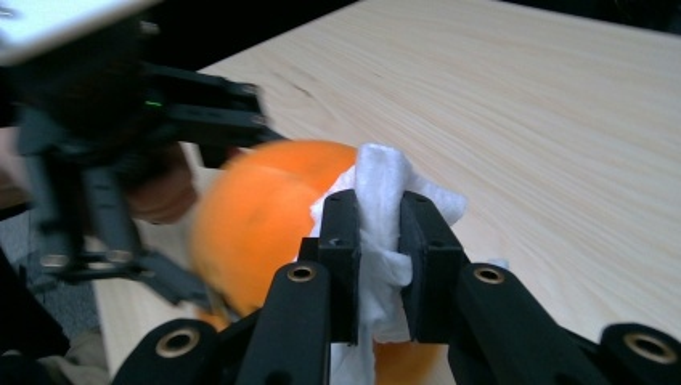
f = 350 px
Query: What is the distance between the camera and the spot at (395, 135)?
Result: 0.33 m from the camera.
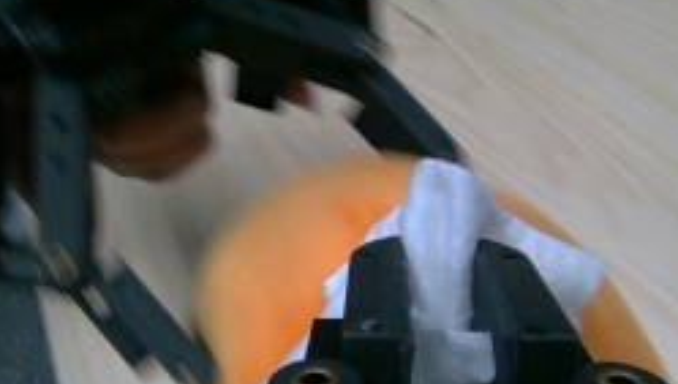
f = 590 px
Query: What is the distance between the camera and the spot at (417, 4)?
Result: 0.42 m from the camera.
